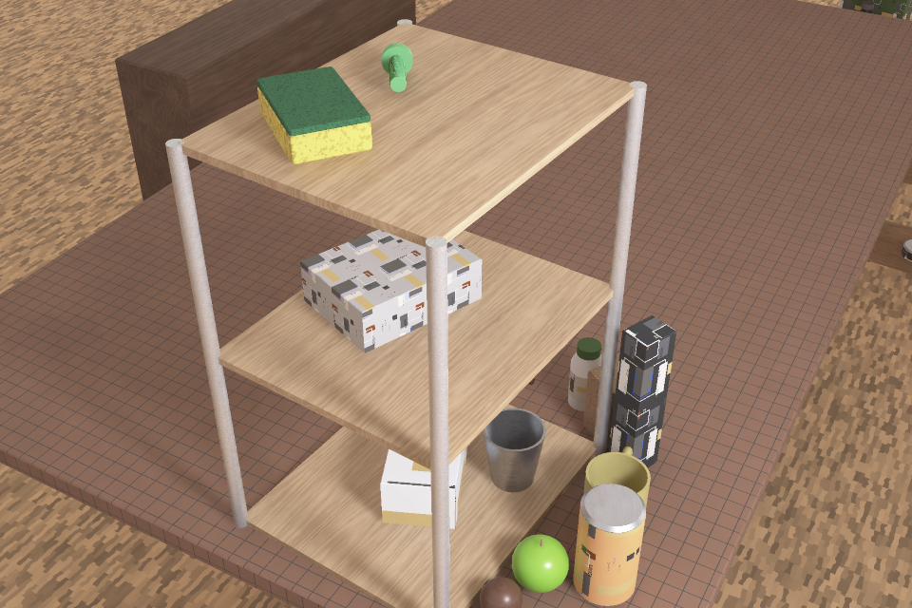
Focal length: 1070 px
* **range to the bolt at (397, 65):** 1.01 meters
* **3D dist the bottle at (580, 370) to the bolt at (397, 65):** 0.50 meters
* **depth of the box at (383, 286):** 1.08 meters
